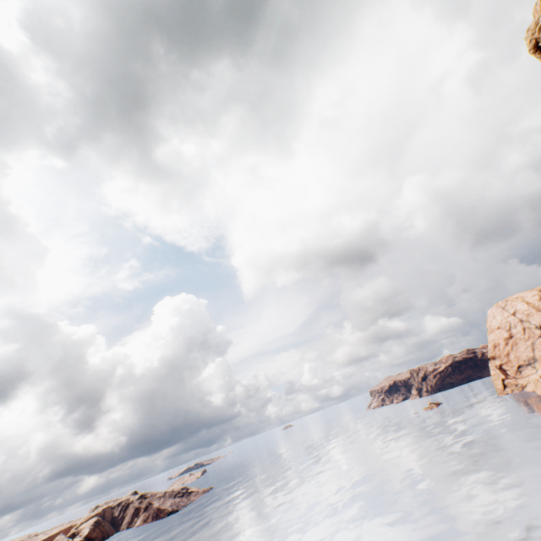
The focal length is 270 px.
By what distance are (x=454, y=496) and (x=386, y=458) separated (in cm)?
3346

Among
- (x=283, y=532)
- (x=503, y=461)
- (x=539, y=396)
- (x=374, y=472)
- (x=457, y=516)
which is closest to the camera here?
(x=457, y=516)

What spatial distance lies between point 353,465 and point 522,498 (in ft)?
162

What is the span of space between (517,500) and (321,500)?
38.5 metres

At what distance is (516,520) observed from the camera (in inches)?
1216

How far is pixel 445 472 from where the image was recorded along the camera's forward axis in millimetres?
49562

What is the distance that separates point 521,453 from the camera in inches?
1801

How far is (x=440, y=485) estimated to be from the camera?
45406 mm

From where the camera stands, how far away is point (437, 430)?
3066 inches

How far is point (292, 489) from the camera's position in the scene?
74.5 meters

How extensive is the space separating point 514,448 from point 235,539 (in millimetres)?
56695

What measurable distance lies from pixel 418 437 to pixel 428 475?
105ft

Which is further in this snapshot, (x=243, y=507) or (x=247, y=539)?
(x=243, y=507)

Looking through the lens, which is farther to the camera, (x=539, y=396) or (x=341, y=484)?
(x=539, y=396)

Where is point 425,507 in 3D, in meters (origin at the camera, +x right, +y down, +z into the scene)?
(23.24, 35.53, 40.53)

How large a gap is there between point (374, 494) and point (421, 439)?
105 feet

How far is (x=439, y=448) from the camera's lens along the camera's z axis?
6312 centimetres

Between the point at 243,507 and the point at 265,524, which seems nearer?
the point at 265,524

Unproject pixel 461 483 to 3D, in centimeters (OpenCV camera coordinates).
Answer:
(3061, 3427, 4344)

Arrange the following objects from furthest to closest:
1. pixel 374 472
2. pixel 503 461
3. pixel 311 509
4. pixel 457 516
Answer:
pixel 374 472, pixel 311 509, pixel 503 461, pixel 457 516

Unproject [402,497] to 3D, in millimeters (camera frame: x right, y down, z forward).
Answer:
(22726, 38990, 46469)

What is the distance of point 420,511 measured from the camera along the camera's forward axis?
39938mm

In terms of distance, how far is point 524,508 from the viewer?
32312 millimetres
